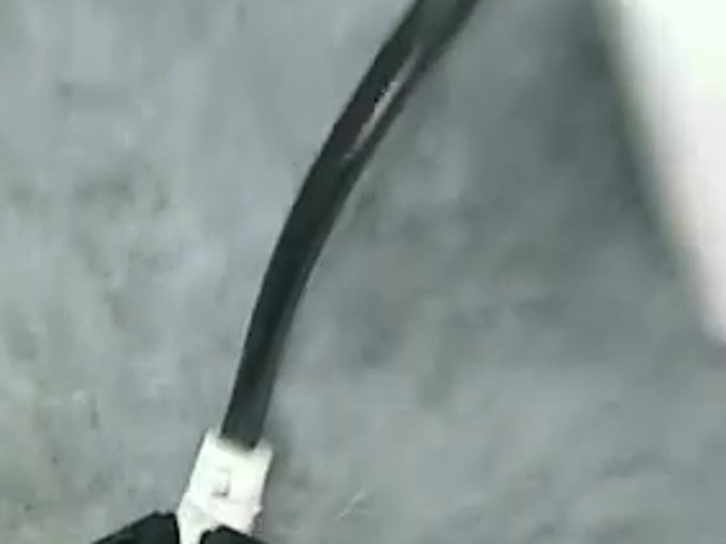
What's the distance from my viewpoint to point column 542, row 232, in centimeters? 14.8
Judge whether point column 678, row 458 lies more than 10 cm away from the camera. Yes
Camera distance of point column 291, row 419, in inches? 6.2
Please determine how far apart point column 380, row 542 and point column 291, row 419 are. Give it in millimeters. 24
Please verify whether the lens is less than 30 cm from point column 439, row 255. Yes
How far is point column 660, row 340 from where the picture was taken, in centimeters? 15.4
